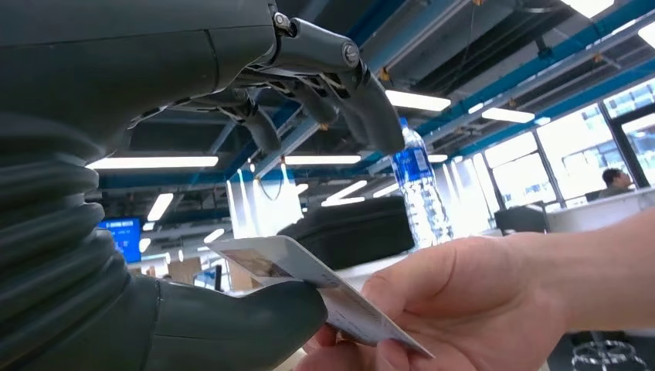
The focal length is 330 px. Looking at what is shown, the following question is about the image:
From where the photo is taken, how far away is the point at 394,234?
571 mm

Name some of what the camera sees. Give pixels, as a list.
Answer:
- ID card (324, 293)

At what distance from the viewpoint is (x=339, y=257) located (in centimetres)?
54.4
